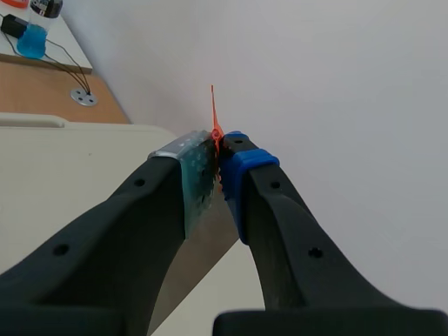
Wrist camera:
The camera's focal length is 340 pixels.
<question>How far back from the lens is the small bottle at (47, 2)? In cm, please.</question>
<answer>Approximately 86.2 centimetres</answer>
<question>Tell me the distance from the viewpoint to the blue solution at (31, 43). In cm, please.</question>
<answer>Approximately 93.0 centimetres</answer>
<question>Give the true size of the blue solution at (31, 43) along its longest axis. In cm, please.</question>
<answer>Approximately 9.3 centimetres</answer>
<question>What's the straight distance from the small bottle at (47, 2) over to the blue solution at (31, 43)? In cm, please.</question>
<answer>Approximately 14.0 centimetres</answer>
